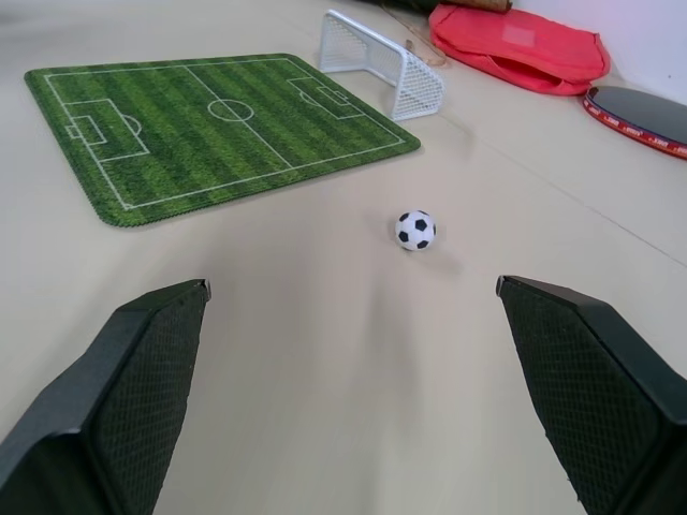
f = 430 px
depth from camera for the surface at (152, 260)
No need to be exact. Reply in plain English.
Its depth is about 20 cm.

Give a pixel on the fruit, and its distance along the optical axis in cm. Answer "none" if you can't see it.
none

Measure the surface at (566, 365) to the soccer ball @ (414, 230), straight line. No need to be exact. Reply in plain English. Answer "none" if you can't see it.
Around 17 cm, point to point.

